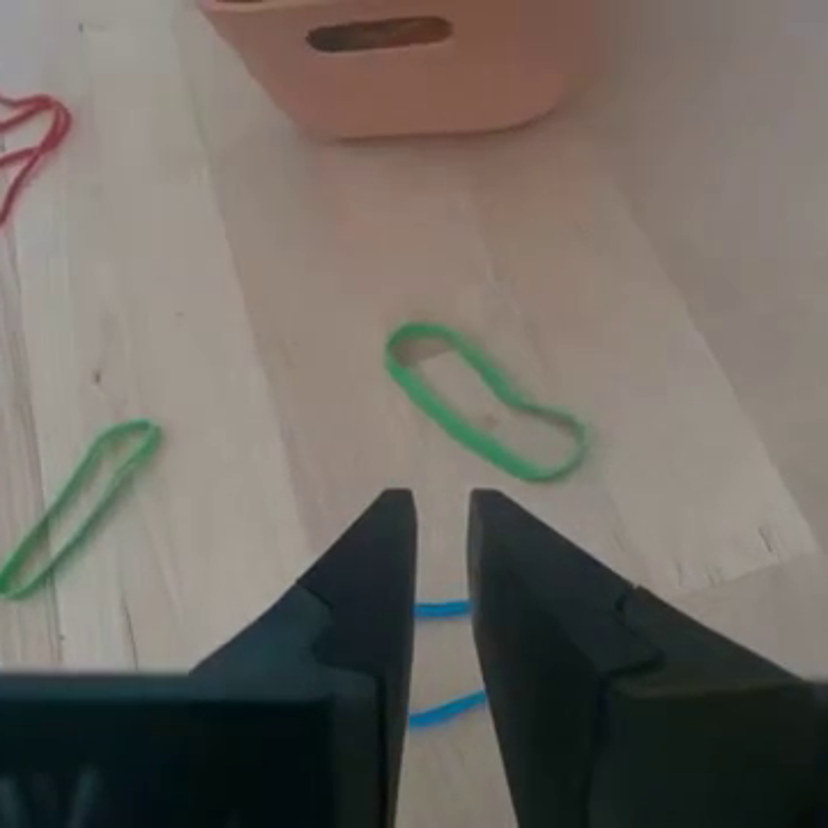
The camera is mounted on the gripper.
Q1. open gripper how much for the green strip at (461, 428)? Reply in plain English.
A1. The green strip at (461, 428): about 2.8 centimeters.

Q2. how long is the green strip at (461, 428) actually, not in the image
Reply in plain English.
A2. around 7.7 centimeters

